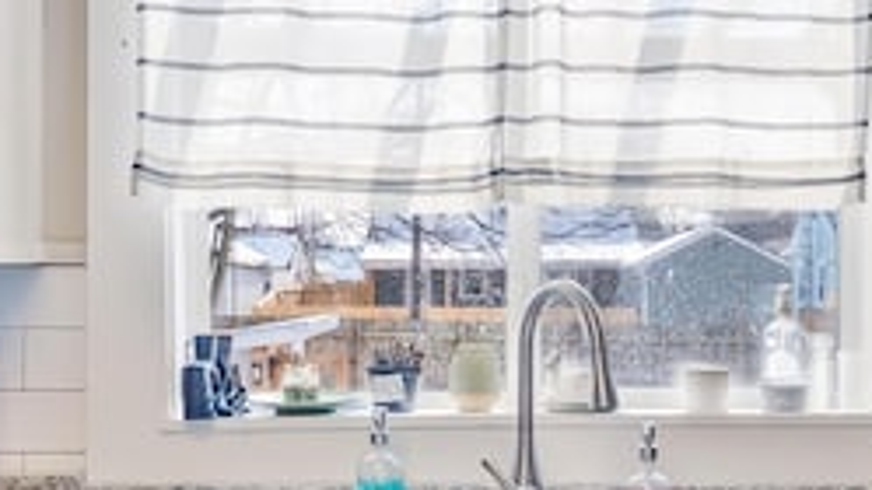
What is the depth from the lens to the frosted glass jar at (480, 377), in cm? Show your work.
Opposite edges: (476, 341), (476, 414)
True size parallel to the image plane ≈ 12.4 cm
Apparent size = 414 − 341 = 73 px
Focal length ≈ 1300 px
Depth = focal length × true size / apparent size = 1300 × 12.4 / 73 = 220.8 cm
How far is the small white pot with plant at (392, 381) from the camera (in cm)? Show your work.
Opposite edges: (396, 339), (396, 412)
True size parallel to the image plane ≈ 12.9 cm
Apparent size = 412 − 339 = 73 px
Depth = focal length × true size / apparent size = 1300 × 12.9 / 73 = 229.7 cm
